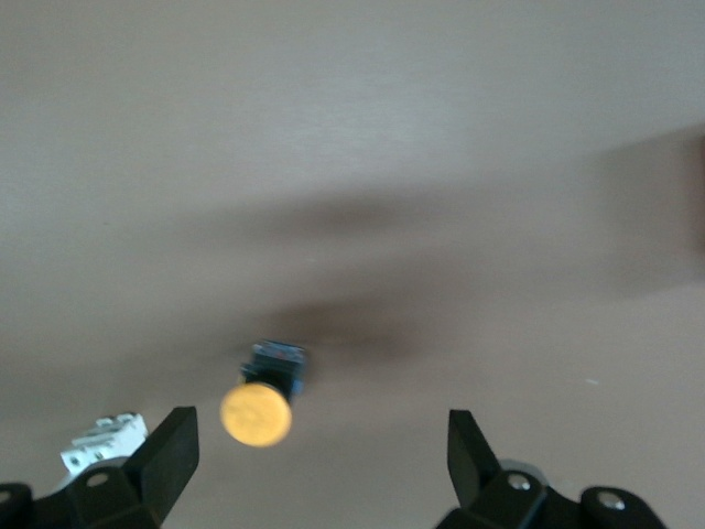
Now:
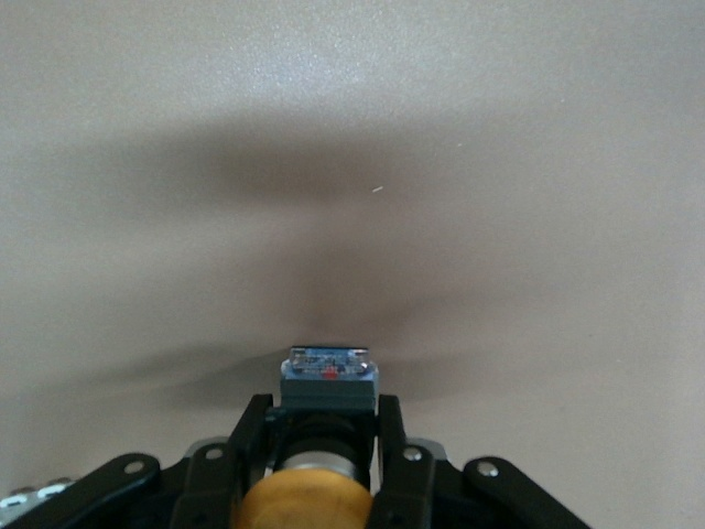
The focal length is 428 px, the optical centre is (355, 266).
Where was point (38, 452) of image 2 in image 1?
[121, 392]
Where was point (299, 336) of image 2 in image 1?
[269, 333]
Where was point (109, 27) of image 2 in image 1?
[186, 176]
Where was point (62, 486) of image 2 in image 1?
[132, 413]
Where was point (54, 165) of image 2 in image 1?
[152, 238]
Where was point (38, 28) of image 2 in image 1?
[155, 177]
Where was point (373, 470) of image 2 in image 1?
[307, 413]
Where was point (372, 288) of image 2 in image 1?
[310, 308]
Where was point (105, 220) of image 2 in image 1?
[173, 266]
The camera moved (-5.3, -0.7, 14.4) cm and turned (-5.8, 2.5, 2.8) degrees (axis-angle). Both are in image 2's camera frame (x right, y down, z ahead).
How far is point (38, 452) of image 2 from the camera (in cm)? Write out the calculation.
Match in image 1: (121, 392)
Lens distortion: small
Without the rotation = (121, 392) rotated by (5.8, -2.5, -2.8) degrees = (108, 360)
Disparity in y = 360 - 452 = -92 px
Pixels from centre = 360 - 266 = 94 px
Depth = (focal length × move down - pixels from centre × move ahead) / disparity = (428 × (-0.7) - 94 × 14.4) / (-92) = (-299.6 - 1353.6) / (-92) = -1653.2 / (-92) = 18.0 cm
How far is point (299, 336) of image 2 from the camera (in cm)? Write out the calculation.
Match in image 1: (269, 333)
Lens distortion: small
Without the rotation = (269, 333) rotated by (5.8, -2.5, -2.8) degrees = (253, 294)
Disparity in x = 253 - 299 = -46 px
Pixels from centre = 253 - 355 = -102 px
Depth = (focal length × move right - pixels from centre × move ahead) / disparity = (428 × (-5.3) - (-102) × 14.4) / (-46) = (-2268.4 - (-1468.8)) / (-46) = -799.6 / (-46) = 17.4 cm
